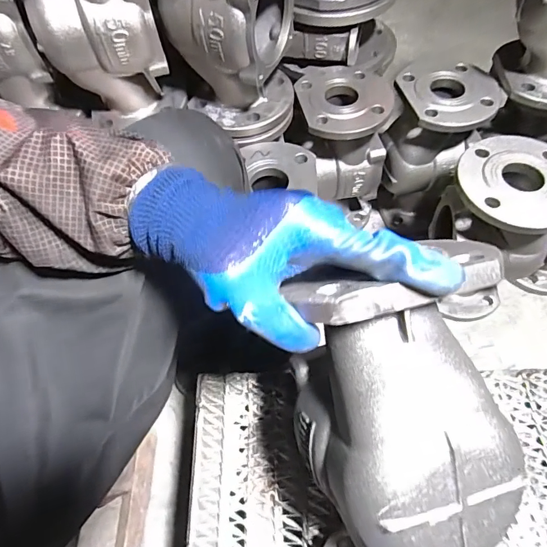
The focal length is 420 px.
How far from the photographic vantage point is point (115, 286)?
0.306 m

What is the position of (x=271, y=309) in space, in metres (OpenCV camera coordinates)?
(-0.001, 0.020, 0.234)

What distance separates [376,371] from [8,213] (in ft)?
0.788

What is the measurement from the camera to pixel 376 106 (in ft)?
2.068

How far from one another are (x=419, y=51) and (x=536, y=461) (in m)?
1.041

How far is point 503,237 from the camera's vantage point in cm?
58.8

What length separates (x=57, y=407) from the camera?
32.9 cm

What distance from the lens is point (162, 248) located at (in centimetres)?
25.1

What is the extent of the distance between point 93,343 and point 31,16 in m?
0.424

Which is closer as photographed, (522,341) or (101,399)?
(101,399)

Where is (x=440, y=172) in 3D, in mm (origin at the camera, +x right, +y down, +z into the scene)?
(283, -171, 712)

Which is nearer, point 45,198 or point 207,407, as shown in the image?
point 45,198

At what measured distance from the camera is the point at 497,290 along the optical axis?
749 mm

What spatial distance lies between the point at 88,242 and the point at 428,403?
0.226 meters

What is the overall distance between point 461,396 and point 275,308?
12.3 centimetres

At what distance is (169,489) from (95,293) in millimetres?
449

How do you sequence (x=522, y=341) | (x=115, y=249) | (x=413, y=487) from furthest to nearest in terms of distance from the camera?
1. (x=522, y=341)
2. (x=115, y=249)
3. (x=413, y=487)

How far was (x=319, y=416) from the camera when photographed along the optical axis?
0.303 meters

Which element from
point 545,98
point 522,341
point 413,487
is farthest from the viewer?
point 522,341

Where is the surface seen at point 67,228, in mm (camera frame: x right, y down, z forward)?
(-125, -27, 256)

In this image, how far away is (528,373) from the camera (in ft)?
1.600

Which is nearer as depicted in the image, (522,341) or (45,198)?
(45,198)

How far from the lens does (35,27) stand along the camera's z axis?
1.641ft
